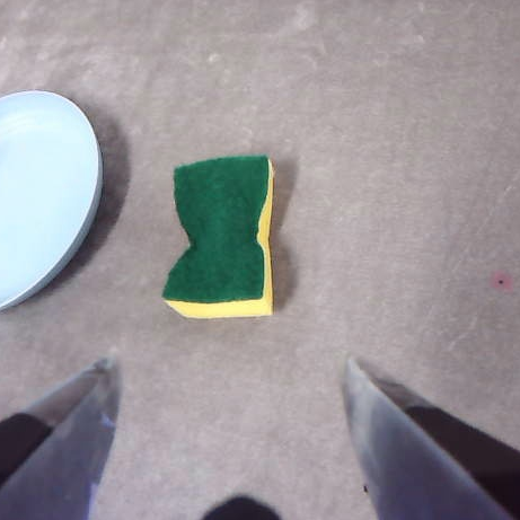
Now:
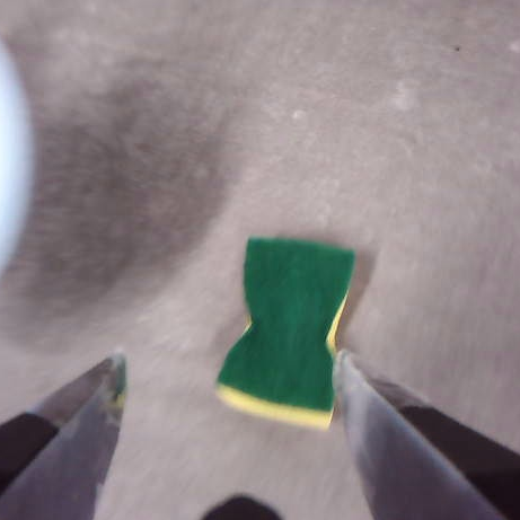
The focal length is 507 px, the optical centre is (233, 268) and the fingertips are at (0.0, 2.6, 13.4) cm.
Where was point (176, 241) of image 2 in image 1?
[121, 195]
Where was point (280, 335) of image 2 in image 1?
[210, 241]
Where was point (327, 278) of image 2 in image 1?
[246, 183]
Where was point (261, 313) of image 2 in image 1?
[193, 229]
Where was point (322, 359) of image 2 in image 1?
[251, 252]
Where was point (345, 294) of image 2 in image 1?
[267, 195]
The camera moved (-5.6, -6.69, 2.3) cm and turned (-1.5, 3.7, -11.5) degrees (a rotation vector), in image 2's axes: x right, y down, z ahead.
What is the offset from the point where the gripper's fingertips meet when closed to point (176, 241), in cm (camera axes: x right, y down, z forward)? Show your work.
Match in image 1: (121, 195)
Lens distortion: small
Without the rotation = (121, 195) rotated by (1.5, -3.7, 11.5) degrees = (104, 156)
Parallax in y = 156 - 241 = -85 px
Pixels from centre = 156 - 268 = -112 px
Depth = (focal length * move down - pixels from centre * move ahead) / parallax = (507 * (-6.69) - (-112) * 2.3) / (-85) = (-3391.83 - (-257.6)) / (-85) = -3134.23 / (-85) = 36.9 cm
Right of the camera = (x - centre x) * depth / focal length = (176 - 233) * 36.9 / 507 = -4.1 cm
Down from the camera = (y - centre y) * depth / focal length = (241 - 268) * 36.9 / 507 = -2.0 cm
From the fingertips = (right, down, depth) - fingertips = (-4.1, -2.0, 36.9) - (0.0, 2.6, 13.4) = (-4.1, -4.6, 23.5) cm
Between the fingers? no
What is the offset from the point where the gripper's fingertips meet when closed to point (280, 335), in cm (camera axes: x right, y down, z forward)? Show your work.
Match in image 1: (210, 241)
Lens distortion: small
Without the rotation = (210, 241) rotated by (1.5, -3.7, 11.5) degrees = (184, 220)
Parallax in y = 220 - 335 = -115 px
Pixels from centre = 220 - 268 = -48 px
Depth = (focal length * move down - pixels from centre * move ahead) / parallax = (507 * (-6.69) - (-48) * 2.3) / (-115) = (-3391.83 - (-110.4)) / (-115) = -3281.43 / (-115) = 28.5 cm
Right of the camera = (x - centre x) * depth / focal length = (280 - 233) * 28.5 / 507 = 2.6 cm
Down from the camera = (y - centre y) * depth / focal length = (335 - 268) * 28.5 / 507 = 3.8 cm
From the fingertips = (right, down, depth) - fingertips = (2.6, 3.8, 28.5) - (0.0, 2.6, 13.4) = (2.6, 1.2, 15.1) cm
Between the fingers? no
